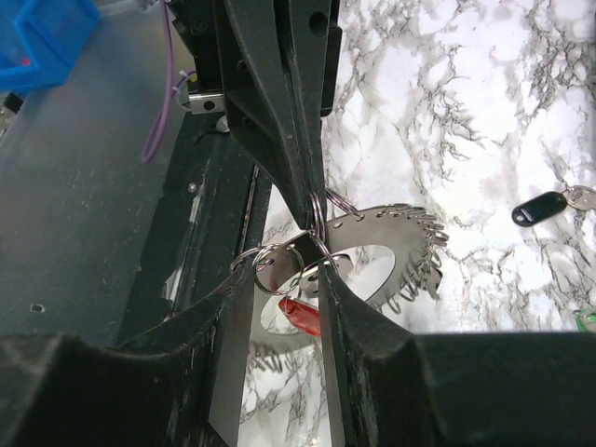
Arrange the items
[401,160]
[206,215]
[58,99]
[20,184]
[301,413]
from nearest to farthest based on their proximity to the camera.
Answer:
[301,413]
[401,160]
[206,215]
[20,184]
[58,99]

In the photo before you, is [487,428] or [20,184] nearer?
[487,428]

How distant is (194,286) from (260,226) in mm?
98

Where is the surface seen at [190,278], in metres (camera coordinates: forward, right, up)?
(0.408, -0.123, -0.060)

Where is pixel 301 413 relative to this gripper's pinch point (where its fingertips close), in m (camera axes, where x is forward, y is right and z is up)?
(0.168, 0.007, -0.145)

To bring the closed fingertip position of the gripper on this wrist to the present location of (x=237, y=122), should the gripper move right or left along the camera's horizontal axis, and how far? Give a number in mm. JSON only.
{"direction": "left", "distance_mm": 27}

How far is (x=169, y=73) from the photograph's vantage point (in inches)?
22.29

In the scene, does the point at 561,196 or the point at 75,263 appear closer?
the point at 561,196

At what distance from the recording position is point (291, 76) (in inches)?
5.80

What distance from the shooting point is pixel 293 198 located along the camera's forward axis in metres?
0.157

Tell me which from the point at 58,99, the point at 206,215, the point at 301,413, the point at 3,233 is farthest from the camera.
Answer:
the point at 58,99

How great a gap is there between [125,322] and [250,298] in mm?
328

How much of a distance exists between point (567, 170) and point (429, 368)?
1.309ft

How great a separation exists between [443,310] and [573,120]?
0.238 metres

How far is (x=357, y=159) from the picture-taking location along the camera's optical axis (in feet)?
1.370

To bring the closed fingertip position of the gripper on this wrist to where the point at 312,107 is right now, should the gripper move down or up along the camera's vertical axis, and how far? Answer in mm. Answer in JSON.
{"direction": "up", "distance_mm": 68}

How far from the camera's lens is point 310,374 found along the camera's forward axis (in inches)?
12.98

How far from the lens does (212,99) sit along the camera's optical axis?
0.194 metres

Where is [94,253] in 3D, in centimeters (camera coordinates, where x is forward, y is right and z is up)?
(46.5, -26.4, -3.6)

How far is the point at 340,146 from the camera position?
1.419 ft

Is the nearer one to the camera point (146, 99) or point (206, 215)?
point (206, 215)

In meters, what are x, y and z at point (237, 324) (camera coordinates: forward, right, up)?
(0.111, -0.019, -0.030)

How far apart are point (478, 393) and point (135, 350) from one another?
57 mm

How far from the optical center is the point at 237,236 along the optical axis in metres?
0.417

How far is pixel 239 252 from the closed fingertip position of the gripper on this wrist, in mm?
267

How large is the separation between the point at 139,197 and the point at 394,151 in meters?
0.332

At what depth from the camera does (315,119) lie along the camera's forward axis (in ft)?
0.494
